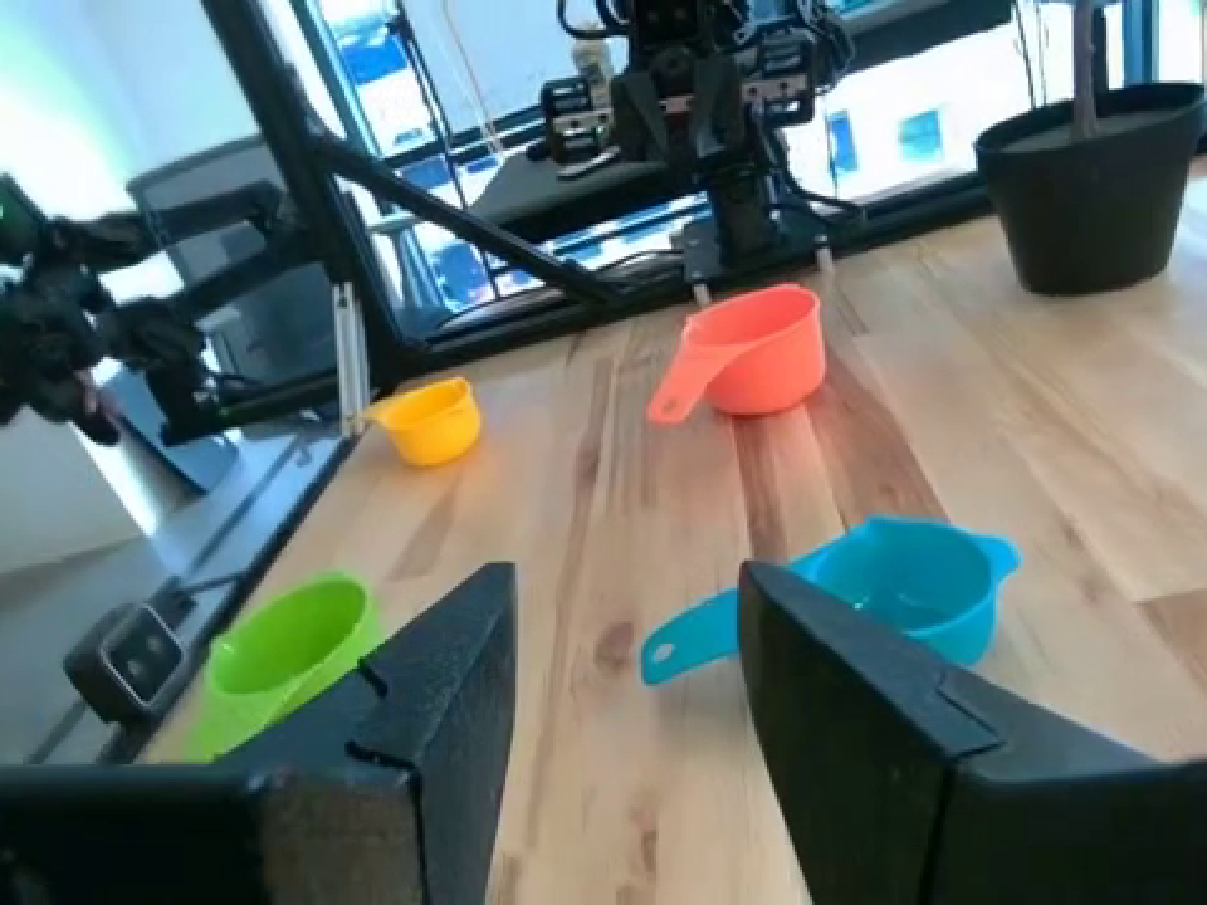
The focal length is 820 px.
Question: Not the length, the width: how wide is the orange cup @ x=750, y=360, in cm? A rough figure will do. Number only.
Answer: 9

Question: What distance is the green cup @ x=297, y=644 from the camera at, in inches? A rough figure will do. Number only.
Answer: 16

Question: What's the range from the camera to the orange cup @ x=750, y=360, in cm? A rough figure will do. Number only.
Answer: 48

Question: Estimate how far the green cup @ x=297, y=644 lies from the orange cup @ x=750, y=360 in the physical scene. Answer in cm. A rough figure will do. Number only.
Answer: 29

